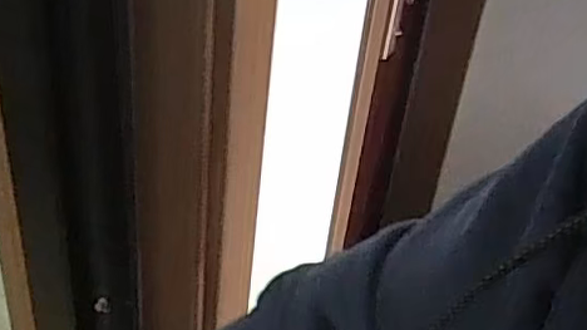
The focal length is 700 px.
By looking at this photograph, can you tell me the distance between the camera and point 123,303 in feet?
2.155

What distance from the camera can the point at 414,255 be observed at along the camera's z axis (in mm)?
355

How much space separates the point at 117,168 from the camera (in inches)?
23.85

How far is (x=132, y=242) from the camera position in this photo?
644mm

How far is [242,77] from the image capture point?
30.93 inches

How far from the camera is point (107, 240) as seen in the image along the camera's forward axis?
638 mm
